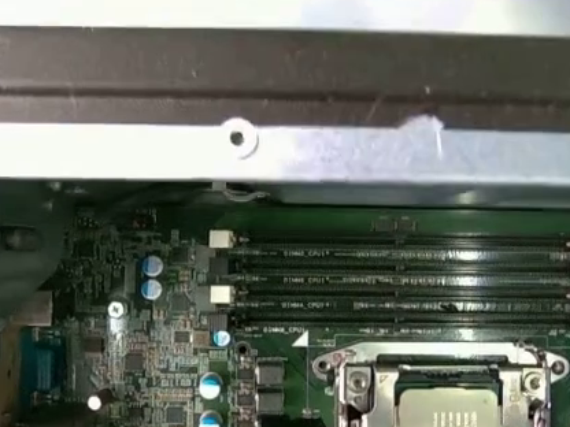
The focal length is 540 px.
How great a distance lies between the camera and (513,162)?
69 millimetres

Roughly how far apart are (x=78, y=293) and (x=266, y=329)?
0.247 ft

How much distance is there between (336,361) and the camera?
21.2cm

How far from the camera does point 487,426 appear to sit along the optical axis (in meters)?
0.208

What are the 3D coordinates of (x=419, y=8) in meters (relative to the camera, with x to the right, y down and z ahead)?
(0.061, -0.092, 0.250)

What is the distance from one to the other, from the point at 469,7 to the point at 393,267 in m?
0.126

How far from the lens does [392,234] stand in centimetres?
21.7

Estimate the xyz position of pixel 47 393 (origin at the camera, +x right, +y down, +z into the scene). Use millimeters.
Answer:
(-91, 69, 200)

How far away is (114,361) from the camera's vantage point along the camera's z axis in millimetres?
207

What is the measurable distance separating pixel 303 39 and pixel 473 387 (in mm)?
182

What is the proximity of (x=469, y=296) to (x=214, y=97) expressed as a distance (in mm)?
178

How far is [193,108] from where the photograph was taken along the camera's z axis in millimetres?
66

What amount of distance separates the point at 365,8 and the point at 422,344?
0.488 ft

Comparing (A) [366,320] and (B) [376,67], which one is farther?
(A) [366,320]

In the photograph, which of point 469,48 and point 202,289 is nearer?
point 469,48

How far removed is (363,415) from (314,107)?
0.554 feet

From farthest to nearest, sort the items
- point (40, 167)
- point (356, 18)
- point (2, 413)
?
point (356, 18) > point (2, 413) > point (40, 167)

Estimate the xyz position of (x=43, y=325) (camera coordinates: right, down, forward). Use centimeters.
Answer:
(-8.4, 3.9, 18.3)

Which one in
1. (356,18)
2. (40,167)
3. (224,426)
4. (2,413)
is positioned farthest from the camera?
(356,18)

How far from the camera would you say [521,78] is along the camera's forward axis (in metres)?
0.068

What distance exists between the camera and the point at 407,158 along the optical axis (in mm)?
68

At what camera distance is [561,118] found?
0.228ft

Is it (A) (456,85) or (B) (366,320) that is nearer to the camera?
(A) (456,85)
